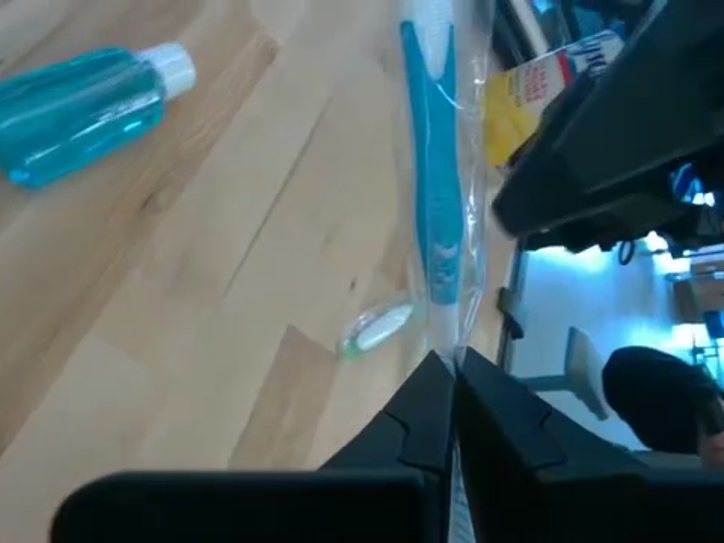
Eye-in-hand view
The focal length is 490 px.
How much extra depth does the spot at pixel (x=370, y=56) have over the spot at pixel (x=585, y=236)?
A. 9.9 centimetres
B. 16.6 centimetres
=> B
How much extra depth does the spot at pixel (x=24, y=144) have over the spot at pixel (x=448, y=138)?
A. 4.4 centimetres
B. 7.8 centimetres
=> B
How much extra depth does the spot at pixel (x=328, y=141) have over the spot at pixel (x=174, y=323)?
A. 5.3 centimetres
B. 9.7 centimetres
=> B
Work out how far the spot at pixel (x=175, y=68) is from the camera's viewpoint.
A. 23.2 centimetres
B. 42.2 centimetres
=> A
